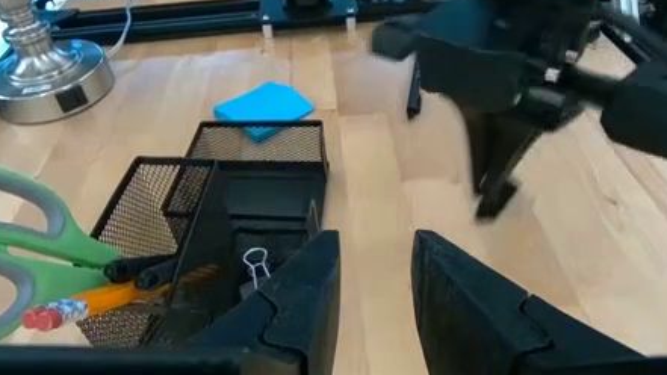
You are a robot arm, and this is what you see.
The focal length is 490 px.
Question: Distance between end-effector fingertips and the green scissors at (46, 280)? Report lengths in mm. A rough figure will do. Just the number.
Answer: 163

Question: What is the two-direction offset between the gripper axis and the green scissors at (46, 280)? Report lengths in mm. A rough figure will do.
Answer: left: 129, down: 58

